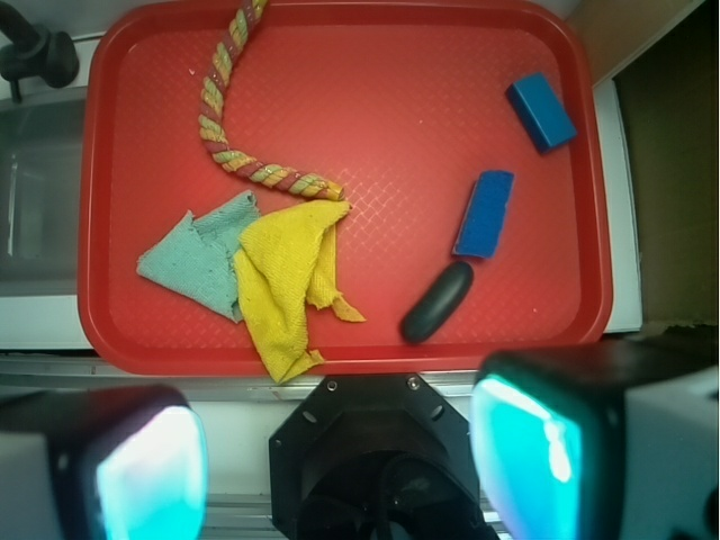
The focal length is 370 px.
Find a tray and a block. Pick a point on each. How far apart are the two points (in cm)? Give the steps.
Tray: at (90, 168), depth ≈ 27.9 cm
Block: at (541, 111), depth ≈ 28.4 cm
Gap across the image ≈ 35.9 cm
Depth gap = 28.4 - 27.9 = 0.5 cm
Distance = √(gap across the image² + depth gap²) = √(35.9² + 0.5²) = 35.9 cm
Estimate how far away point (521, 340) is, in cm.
29.1
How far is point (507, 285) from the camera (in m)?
0.292
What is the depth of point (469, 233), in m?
0.274
